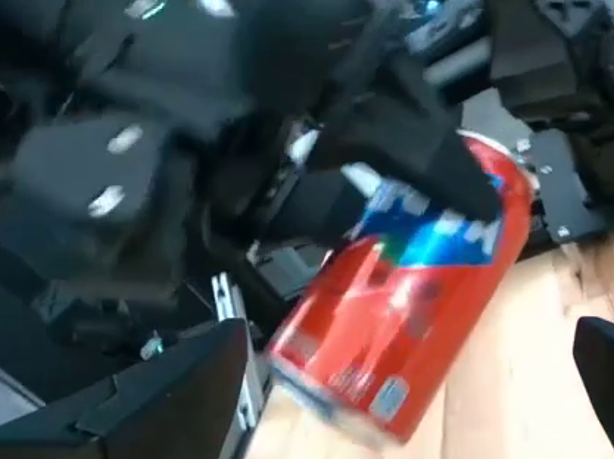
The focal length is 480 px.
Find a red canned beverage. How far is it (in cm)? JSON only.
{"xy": [373, 333], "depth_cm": 16.0}
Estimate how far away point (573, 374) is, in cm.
29.9
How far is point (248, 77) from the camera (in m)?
0.116
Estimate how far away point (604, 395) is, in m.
0.095
